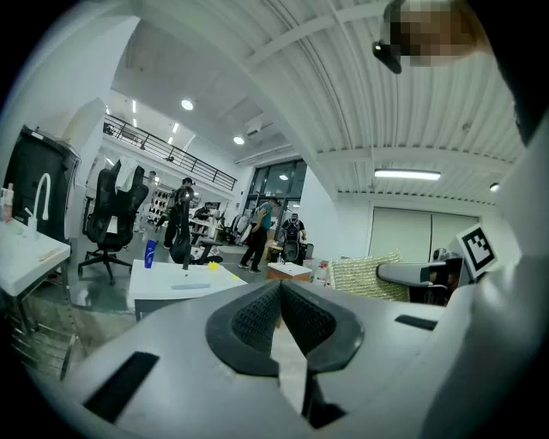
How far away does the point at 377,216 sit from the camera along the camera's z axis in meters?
3.268

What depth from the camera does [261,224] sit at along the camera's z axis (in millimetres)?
2639

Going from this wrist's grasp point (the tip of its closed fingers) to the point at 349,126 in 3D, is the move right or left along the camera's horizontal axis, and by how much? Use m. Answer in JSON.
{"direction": "right", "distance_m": 1.077}

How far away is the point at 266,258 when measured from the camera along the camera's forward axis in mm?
4144

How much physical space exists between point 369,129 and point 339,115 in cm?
53.3

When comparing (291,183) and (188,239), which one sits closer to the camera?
(188,239)

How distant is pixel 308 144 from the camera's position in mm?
2004

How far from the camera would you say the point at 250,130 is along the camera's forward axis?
477.1cm

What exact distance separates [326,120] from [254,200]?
5.303 meters

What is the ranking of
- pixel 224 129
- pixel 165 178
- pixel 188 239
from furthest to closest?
pixel 224 129, pixel 165 178, pixel 188 239

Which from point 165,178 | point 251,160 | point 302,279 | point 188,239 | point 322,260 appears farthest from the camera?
point 251,160

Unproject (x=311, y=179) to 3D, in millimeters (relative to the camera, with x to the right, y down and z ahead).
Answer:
(1281, -1434, 4646)

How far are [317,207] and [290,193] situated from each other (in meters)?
1.592

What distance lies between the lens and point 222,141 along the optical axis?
5819 mm

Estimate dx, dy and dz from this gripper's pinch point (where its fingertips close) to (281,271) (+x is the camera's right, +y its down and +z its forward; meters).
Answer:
(0.047, 0.641, 1.490)

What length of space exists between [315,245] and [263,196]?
3462 mm

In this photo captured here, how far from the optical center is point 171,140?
4330 mm

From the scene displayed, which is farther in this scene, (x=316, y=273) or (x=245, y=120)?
(x=245, y=120)

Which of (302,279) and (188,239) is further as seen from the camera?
(302,279)

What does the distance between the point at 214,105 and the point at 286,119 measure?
4.741m

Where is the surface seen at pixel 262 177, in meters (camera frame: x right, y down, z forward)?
(-0.770, -2.156, 6.614)

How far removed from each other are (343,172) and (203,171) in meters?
6.060

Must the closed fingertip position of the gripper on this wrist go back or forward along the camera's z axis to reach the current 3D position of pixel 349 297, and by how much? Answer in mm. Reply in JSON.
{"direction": "back", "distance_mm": 42}

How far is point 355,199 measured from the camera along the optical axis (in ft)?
12.018

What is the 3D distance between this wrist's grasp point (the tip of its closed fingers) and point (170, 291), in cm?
82.4

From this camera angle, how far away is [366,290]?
157 mm

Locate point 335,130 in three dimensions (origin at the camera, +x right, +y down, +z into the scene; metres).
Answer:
(0.922, -1.382, 1.720)
